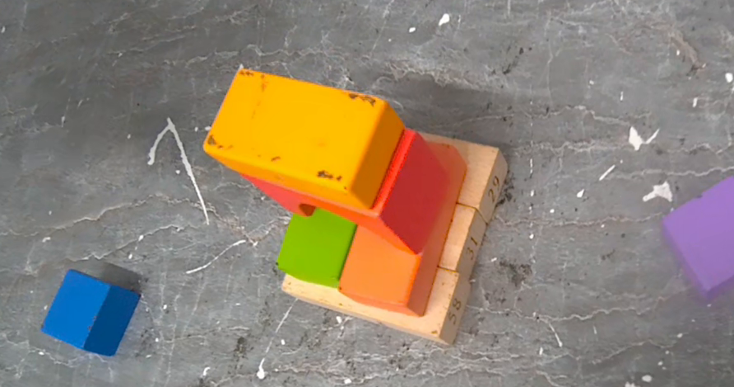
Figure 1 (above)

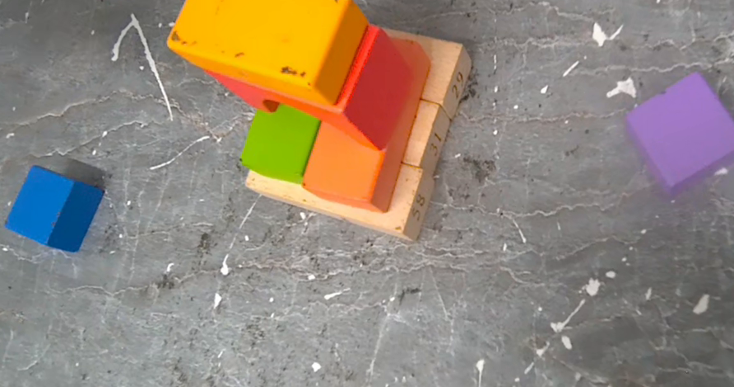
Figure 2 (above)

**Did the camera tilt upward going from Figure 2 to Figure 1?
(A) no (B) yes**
B

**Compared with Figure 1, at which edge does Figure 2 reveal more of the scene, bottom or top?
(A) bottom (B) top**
A

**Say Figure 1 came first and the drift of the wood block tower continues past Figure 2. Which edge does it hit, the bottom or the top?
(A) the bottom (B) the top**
B

